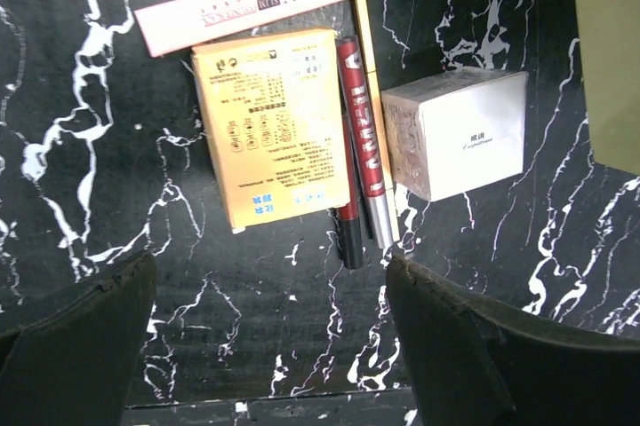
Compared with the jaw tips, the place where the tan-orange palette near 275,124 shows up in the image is higher.
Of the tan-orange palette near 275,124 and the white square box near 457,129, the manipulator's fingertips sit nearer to the tan-orange palette.
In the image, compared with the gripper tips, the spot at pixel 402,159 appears higher.
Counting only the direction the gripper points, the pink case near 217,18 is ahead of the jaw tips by 105 millimetres.
